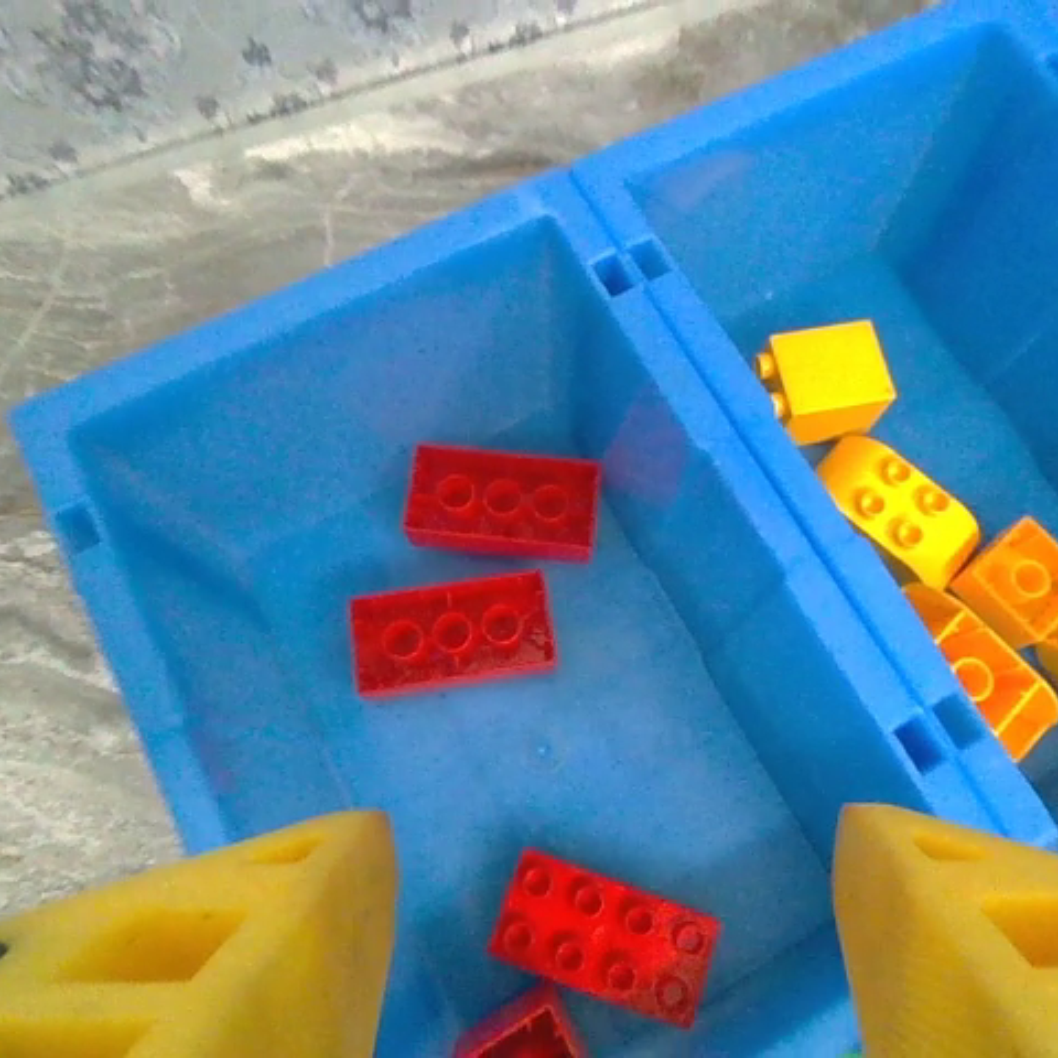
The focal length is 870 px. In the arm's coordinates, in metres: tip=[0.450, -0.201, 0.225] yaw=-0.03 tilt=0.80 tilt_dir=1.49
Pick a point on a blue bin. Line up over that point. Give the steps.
Blue bin: pixel (699, 472)
Where the gripper would land: (579, 850)
Error right in the picture ~ 0.027 m
Error up in the picture ~ 0.090 m
Picture right, in the arm's axes = (cos(yaw), sin(yaw)) = (cos(-0.03), sin(-0.03)) = (1.000, -0.030)
Picture up, in the arm's axes = (-sin(yaw), cos(yaw)) = (0.030, 1.000)
Move = error right * picture right + error up * picture up = 0.027 * (1.000, -0.030) + 0.090 * (0.030, 1.000) = (0.030, 0.089) m
Target = tip + move = (0.450, -0.201) + (0.030, 0.089) = (0.480, -0.112) m
Distance to move = sqrt(0.030**2 + 0.089**2) = 0.094 m
Lined up to begin with (within 0.02 m)? 0.094 >= 0.02, so no
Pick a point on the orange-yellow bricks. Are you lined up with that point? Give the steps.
Orange-yellow bricks: pixel (895, 508)
Where the gripper would land: (579, 850)
Error right in the picture ~ 0.110 m
Error up in the picture ~ 0.112 m
Picture right, in the arm's axes = (cos(yaw), sin(yaw)) = (cos(-0.03), sin(-0.03)) = (1.000, -0.030)
Picture up, in the arm's axes = (-sin(yaw), cos(yaw)) = (0.030, 1.000)
Move = error right * picture right + error up * picture up = 0.110 * (1.000, -0.030) + 0.112 * (0.030, 1.000) = (0.113, 0.109) m
Target = tip + move = (0.450, -0.201) + (0.113, 0.109) = (0.563, -0.092) m
Distance to move = sqrt(0.113**2 + 0.109**2) = 0.157 m
Lined up (within 0.02 m)? 0.157 >= 0.02, so no
